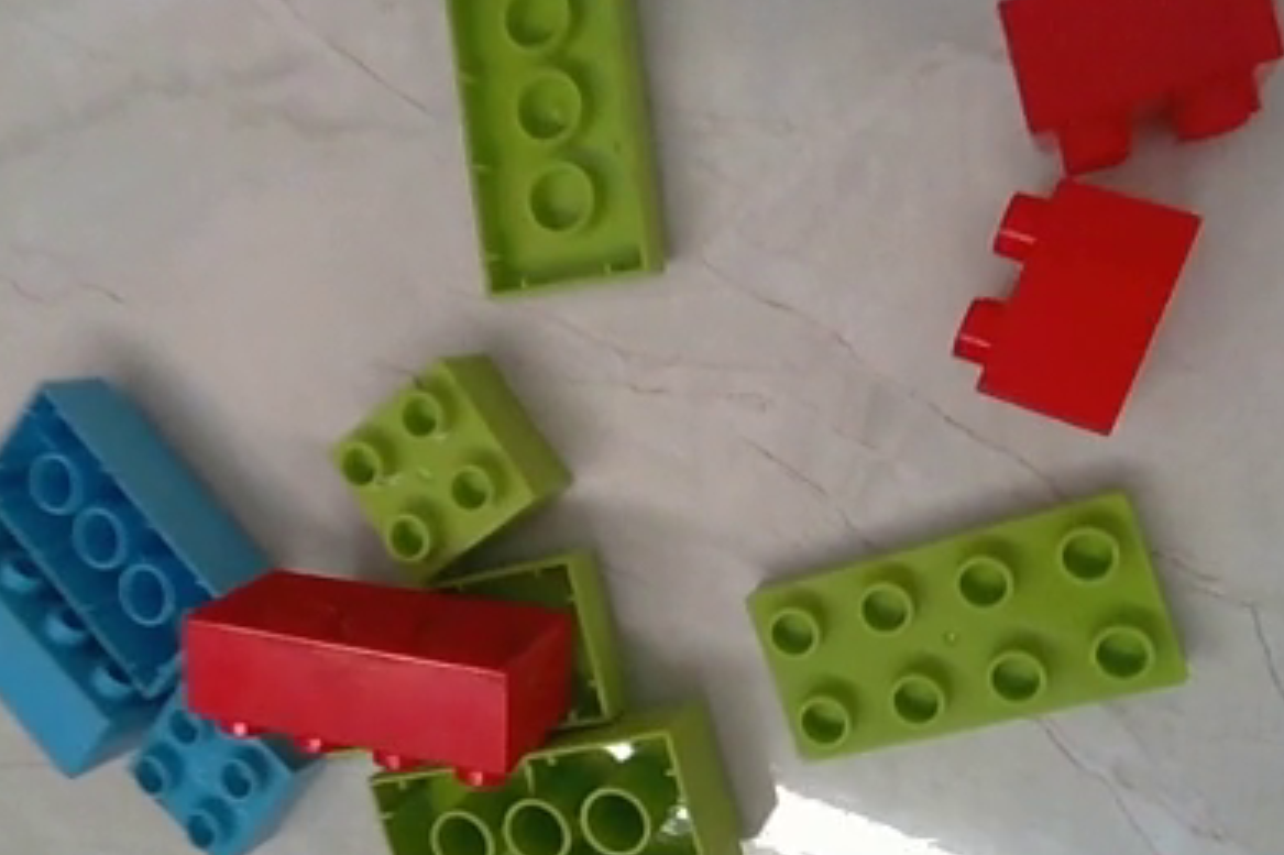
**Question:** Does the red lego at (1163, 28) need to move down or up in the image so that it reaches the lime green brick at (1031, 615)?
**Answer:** Down.

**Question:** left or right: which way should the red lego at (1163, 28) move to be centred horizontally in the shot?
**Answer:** Left.

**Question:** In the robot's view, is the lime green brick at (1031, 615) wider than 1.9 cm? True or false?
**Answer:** True.

